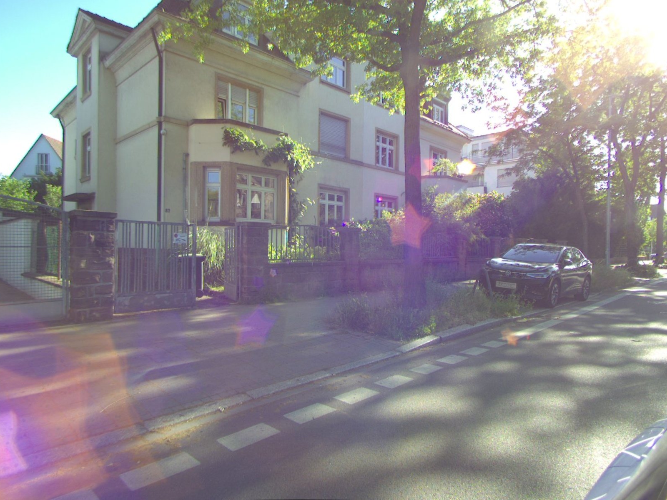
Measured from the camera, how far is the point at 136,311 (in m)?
7.95

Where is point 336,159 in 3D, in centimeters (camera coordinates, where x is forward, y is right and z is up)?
(1862, 10, 391)

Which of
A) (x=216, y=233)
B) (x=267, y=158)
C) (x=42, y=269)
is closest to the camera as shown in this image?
(x=42, y=269)

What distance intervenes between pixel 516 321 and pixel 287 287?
505 cm

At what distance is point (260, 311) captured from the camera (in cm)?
809

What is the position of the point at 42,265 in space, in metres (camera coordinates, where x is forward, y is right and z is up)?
(9.10, -6.73, -0.34)

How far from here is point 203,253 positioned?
1069 centimetres

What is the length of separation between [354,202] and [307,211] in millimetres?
3178

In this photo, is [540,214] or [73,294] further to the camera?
[540,214]

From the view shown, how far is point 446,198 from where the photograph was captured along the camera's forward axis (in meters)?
23.5

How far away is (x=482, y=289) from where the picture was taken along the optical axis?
33.6 ft

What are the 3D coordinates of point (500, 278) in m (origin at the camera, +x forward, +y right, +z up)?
(9.78, 3.80, -0.63)

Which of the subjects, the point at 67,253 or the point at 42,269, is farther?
the point at 42,269

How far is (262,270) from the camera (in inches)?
370

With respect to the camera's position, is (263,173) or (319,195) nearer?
(263,173)

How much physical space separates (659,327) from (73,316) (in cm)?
1067

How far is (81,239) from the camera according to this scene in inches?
259

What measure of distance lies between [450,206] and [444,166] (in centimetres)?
336

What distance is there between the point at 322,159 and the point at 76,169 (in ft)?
34.8

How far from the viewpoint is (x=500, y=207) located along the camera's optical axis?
2493 cm

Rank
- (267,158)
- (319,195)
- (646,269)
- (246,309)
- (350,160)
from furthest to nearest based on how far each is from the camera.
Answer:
(646,269), (350,160), (319,195), (267,158), (246,309)

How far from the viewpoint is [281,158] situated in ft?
47.9

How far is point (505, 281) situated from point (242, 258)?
6.91 meters
